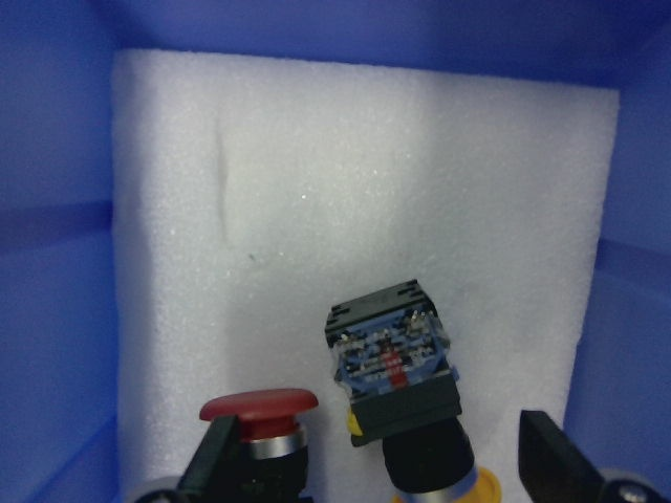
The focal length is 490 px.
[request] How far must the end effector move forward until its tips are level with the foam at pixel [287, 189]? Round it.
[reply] 4 centimeters from the fingertips.
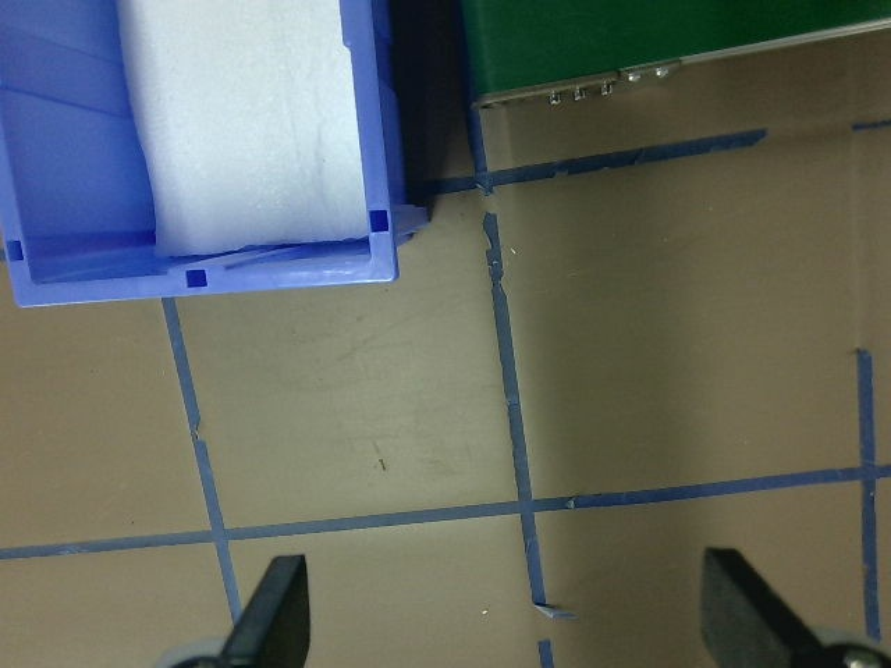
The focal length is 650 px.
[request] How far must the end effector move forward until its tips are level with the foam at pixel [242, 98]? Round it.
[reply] 26 centimeters from the fingertips.
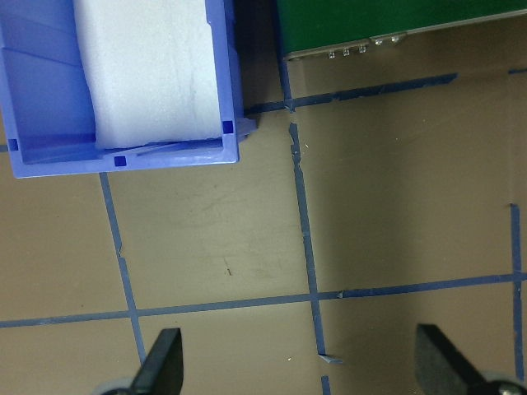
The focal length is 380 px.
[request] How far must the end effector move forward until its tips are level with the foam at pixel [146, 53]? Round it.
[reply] 26 centimeters from the fingertips.
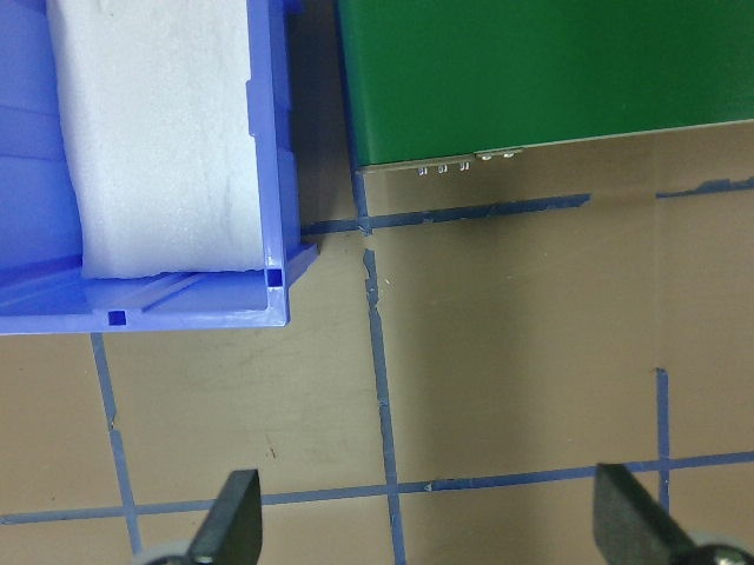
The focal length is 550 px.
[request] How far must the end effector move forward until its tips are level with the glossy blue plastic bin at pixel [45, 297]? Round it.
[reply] 20 centimeters from the fingertips.
